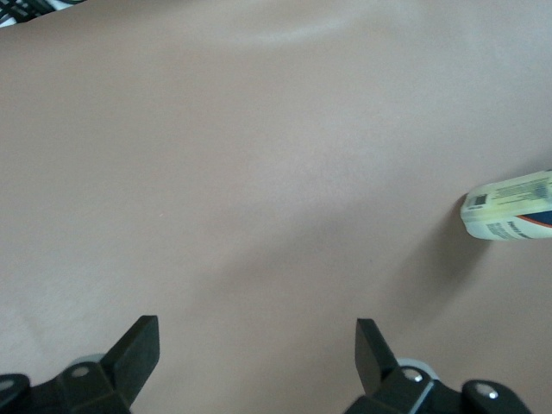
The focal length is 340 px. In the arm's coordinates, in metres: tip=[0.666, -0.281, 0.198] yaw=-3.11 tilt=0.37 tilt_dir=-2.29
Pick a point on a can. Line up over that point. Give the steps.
Can: at (510, 207)
Going straight down, the gripper lands at: (222, 302)
Error right in the image ≈ 0.320 m
Error up in the image ≈ 0.098 m
Image right, in the arm's axes = (cos(yaw), sin(yaw)) = (cos(-3.11), sin(-3.11)) = (-1.000, -0.032)
Image up, in the arm's axes = (-sin(yaw), cos(yaw)) = (0.032, -1.000)
Move = error right * image right + error up * image up = 0.320 * (-1.000, -0.032) + 0.098 * (0.032, -1.000) = (-0.317, -0.108) m
New position = tip + move = (0.666, -0.281) + (-0.317, -0.108) = (0.349, -0.389) m
Distance to move = sqrt((-0.317)^2 + (-0.108)^2) = 0.335 m
Already lined up (within 0.02 m)? 0.335 >= 0.02, so no
